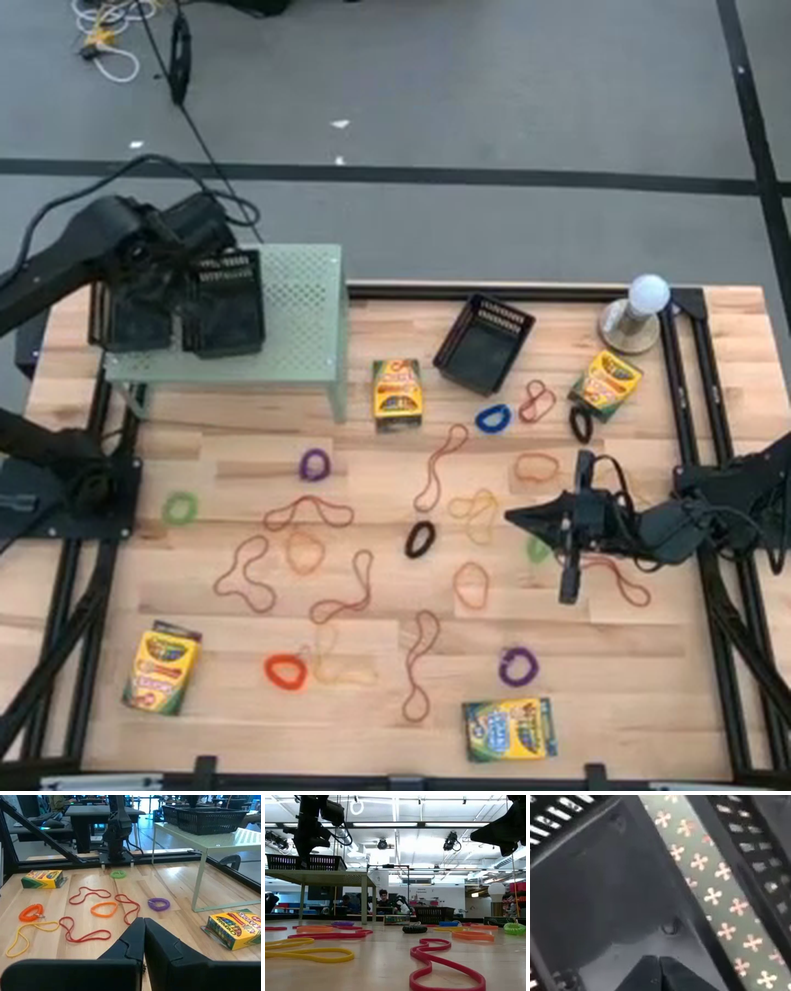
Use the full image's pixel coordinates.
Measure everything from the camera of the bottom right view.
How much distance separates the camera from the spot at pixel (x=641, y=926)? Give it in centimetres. 30.6 centimetres.
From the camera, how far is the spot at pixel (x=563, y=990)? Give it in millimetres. 315 millimetres.
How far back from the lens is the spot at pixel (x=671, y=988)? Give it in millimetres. 83 millimetres.
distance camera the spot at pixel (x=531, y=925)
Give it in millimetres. 326 millimetres.
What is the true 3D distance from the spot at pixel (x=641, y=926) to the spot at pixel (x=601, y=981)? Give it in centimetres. 6.2 centimetres.
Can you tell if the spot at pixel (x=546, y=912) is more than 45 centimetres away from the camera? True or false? False.
